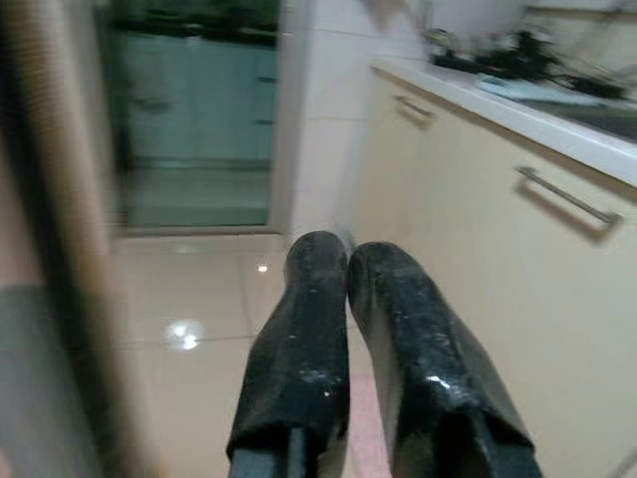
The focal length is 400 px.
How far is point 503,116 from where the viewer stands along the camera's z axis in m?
0.73

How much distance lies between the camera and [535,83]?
0.94 meters

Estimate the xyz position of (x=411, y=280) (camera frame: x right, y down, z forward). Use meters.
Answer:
(0.017, 0.009, 0.076)

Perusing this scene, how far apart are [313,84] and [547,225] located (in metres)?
0.78

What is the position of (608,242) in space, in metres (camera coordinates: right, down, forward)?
(0.402, 0.013, 0.556)

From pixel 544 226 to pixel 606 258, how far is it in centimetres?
11.1

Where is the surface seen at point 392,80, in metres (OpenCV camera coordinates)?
(0.196, -0.409, 1.071)

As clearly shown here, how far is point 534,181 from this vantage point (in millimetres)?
667

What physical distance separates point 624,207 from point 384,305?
613 millimetres

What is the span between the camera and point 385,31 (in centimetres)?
113.6

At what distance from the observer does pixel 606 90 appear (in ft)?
2.95

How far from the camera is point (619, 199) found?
0.54 metres

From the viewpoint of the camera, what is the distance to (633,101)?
2.849ft

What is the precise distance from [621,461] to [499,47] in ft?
3.50

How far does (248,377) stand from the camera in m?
0.06

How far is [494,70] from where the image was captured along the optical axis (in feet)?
3.51

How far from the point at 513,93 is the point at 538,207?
11.98 inches
